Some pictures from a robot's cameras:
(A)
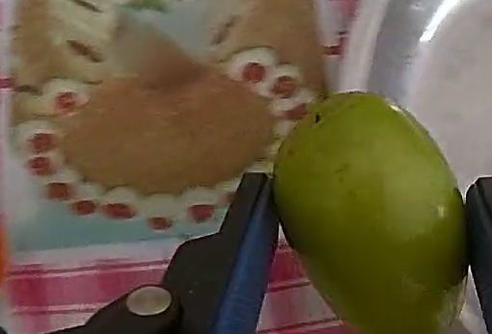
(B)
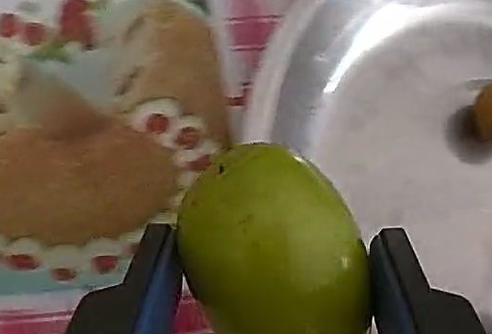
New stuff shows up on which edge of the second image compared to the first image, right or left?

Right

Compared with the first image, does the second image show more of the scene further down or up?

Up

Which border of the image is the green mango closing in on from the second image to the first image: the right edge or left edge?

Right edge

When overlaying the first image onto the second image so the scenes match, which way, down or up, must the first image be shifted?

Down

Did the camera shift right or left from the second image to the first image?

Left

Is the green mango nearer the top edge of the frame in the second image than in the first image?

No

